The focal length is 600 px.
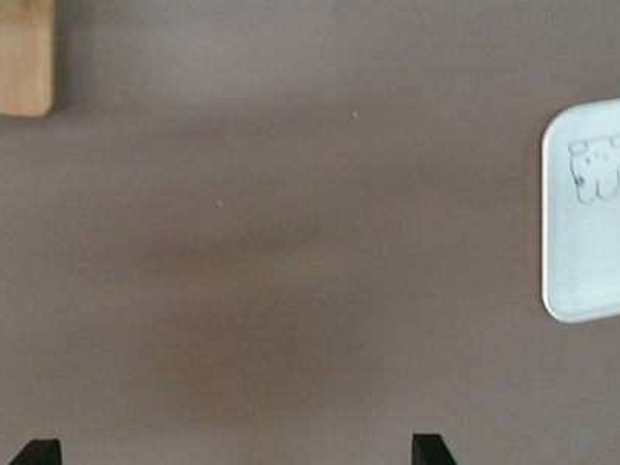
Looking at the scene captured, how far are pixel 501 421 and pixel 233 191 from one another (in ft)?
1.270

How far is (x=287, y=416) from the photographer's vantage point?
609mm

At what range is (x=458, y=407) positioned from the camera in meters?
0.639

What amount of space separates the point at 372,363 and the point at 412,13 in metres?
0.334

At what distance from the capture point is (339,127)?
52.0 centimetres

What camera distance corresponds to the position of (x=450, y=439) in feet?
2.139

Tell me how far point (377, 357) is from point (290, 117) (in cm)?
25.7

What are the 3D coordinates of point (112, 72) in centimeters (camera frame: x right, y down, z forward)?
(-16.2, -13.1, 47.6)

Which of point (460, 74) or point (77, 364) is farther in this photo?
point (77, 364)

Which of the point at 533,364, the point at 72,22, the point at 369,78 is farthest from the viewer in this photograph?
the point at 533,364

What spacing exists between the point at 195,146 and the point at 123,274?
13.6 centimetres

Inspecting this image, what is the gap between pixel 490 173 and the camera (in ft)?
1.825

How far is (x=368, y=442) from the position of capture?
2.084 feet

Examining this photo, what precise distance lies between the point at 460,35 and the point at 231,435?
1.445 ft

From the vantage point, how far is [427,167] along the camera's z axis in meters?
0.545

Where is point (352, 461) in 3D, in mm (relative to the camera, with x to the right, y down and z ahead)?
(45, 246, 641)

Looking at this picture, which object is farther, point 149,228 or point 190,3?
point 149,228

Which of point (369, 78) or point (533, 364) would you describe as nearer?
point (369, 78)

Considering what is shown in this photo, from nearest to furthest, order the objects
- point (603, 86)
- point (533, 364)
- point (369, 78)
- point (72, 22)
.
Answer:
point (72, 22), point (369, 78), point (603, 86), point (533, 364)

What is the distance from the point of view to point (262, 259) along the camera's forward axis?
0.549 metres

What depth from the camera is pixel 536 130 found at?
54.9 cm

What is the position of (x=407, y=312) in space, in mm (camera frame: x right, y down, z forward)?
(96, 79, 591)

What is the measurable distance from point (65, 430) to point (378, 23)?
48.4 cm
